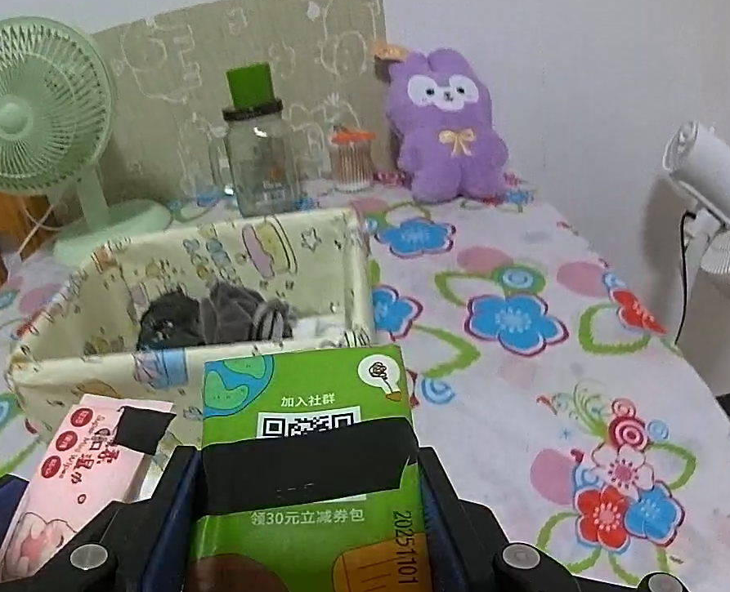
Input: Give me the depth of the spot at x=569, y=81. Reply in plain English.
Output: The estimated depth of the spot at x=569, y=81 from the camera is 681mm.
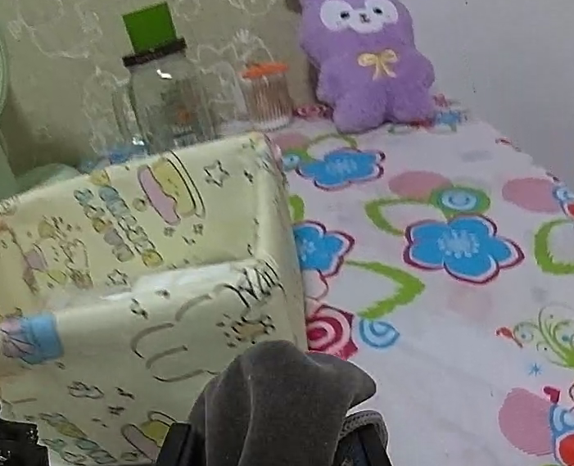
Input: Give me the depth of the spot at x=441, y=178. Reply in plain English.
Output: The estimated depth of the spot at x=441, y=178 from the camera is 423mm.
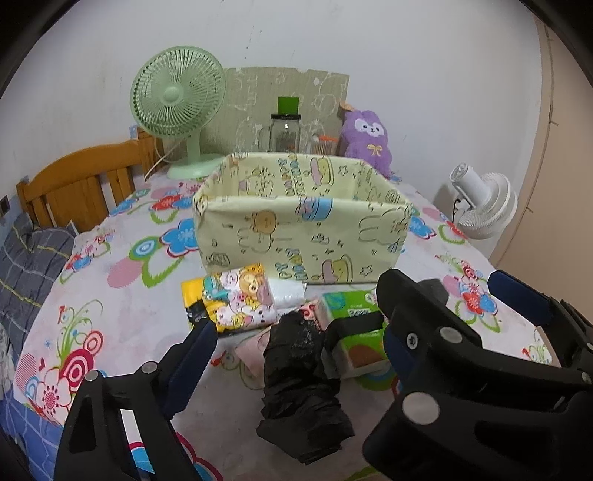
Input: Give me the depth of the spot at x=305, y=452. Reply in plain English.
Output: The estimated depth of the spot at x=305, y=452 from the camera is 93mm.
